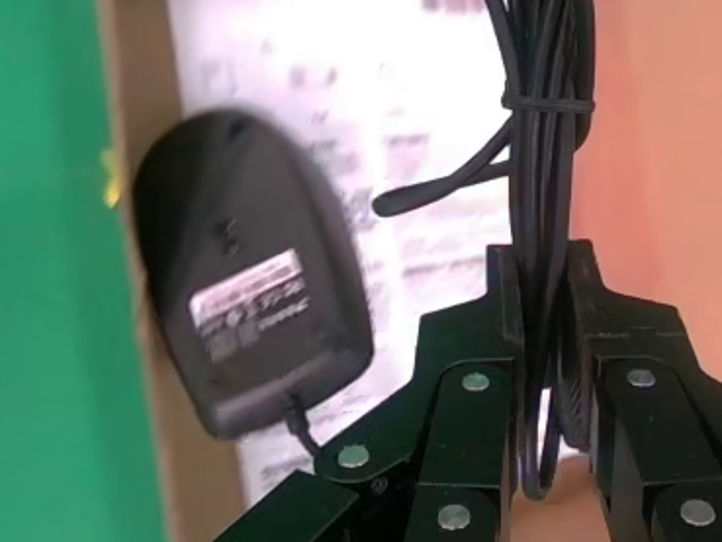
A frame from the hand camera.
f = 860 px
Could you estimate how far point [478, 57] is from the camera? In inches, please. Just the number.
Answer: 13.1
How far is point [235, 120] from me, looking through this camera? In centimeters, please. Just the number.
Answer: 27.7
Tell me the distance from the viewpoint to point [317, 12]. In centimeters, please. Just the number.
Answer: 31.0
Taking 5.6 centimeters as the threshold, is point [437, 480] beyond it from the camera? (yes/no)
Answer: yes
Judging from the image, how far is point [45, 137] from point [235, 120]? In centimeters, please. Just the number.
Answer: 5.8
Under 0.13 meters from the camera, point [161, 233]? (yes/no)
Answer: no
